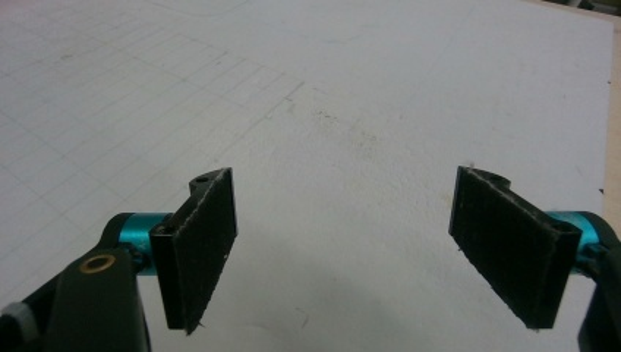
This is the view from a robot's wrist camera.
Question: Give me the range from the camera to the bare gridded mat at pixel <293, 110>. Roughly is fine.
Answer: 22 centimetres

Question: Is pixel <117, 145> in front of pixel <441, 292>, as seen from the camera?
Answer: No

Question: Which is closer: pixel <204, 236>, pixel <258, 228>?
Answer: Pixel <204, 236>

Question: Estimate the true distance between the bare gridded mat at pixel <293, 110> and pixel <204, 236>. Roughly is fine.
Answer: 15 centimetres

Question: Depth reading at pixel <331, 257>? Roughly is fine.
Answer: 15 centimetres

